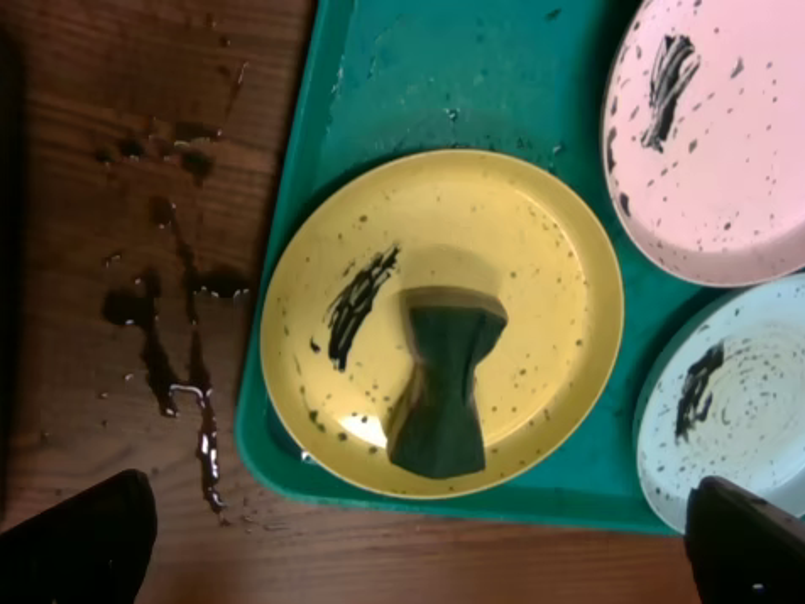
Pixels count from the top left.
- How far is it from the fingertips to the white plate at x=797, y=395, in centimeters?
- 37.0 centimeters.
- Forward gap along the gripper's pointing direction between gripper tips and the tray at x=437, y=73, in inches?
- 8.0 inches.
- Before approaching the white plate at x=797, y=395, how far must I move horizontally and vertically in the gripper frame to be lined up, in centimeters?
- 25.2 centimeters to the right / 14.2 centimeters down.
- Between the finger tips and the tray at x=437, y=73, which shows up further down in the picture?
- The finger tips.
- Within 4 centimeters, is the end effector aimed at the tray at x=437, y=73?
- No.
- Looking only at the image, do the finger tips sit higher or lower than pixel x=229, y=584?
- Higher.
